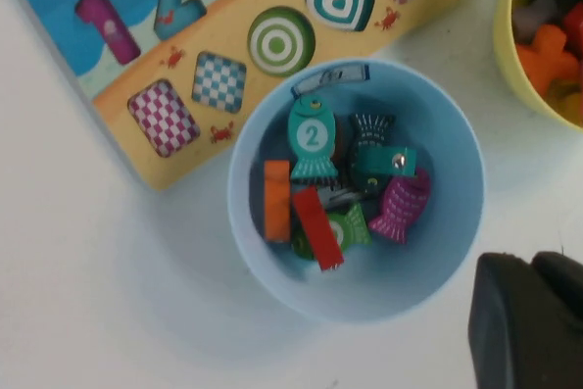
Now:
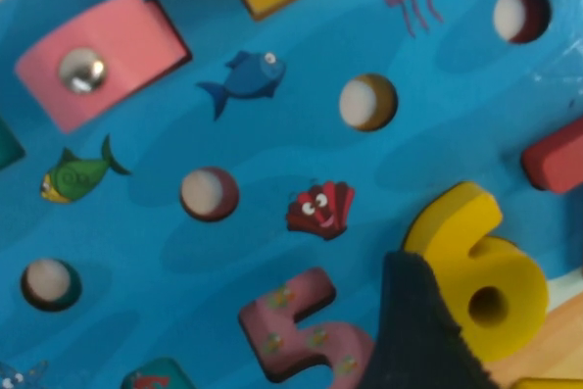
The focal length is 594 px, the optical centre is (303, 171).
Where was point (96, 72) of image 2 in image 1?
out of view
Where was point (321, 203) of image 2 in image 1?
out of view
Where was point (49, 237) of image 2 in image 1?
out of view
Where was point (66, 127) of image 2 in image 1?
out of view
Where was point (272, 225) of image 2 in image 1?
out of view
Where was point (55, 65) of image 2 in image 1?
out of view
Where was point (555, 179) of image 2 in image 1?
out of view
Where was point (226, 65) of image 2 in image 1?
out of view
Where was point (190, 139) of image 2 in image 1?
out of view
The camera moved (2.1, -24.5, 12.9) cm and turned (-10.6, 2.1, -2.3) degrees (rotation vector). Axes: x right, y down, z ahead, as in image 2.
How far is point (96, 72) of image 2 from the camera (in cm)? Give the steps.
In image 1: out of view, so can't triangulate
Depth by eye ≈ 8.4 cm
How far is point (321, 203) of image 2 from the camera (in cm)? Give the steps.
In image 1: out of view, so can't triangulate
Depth by eye ≈ 12.7 cm
